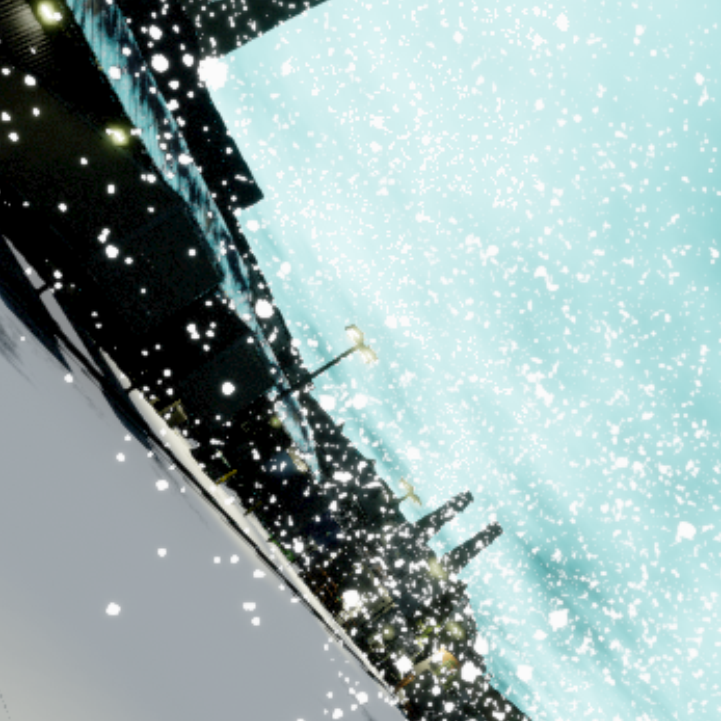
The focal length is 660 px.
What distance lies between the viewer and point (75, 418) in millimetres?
14453

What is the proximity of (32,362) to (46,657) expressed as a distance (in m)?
9.71

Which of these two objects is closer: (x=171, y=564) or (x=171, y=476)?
(x=171, y=564)

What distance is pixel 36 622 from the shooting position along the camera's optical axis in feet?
20.0

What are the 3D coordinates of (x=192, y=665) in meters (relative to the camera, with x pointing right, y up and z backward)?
(-2.34, -4.37, -9.36)

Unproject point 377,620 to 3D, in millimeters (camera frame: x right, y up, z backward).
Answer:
(1622, -23453, -57385)

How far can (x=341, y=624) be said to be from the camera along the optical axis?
5522 cm

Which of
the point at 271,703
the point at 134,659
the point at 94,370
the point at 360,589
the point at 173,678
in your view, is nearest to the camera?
the point at 134,659

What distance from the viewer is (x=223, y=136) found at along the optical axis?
3507 centimetres

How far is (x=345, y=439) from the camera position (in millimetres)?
60552

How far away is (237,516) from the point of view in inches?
1295

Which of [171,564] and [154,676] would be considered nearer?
[154,676]

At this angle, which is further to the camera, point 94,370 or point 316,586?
point 316,586

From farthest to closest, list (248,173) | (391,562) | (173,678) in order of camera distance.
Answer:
(391,562) > (248,173) > (173,678)

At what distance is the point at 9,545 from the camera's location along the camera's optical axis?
6.80 meters

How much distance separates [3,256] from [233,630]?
11.8 m

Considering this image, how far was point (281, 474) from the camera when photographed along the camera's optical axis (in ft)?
196

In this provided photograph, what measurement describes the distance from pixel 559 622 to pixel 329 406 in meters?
2.99

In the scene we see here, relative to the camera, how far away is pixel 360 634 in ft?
188

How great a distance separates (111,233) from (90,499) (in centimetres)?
819

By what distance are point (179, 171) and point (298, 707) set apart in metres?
23.3

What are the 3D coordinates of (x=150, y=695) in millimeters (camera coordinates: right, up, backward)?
(-2246, -3676, -7221)

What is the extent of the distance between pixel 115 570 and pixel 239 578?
11.6 metres
